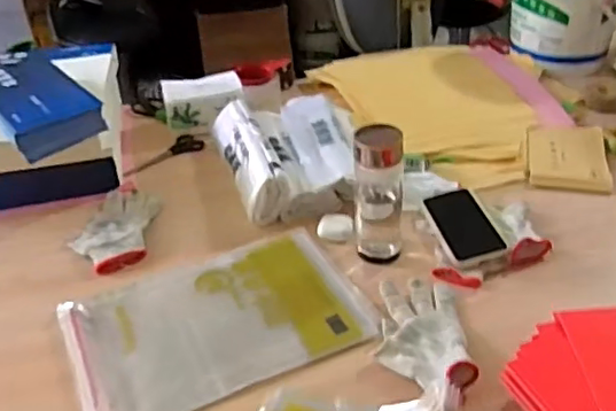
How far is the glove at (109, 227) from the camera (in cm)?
96.0
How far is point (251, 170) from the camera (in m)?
1.050
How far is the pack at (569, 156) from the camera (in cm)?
113.5
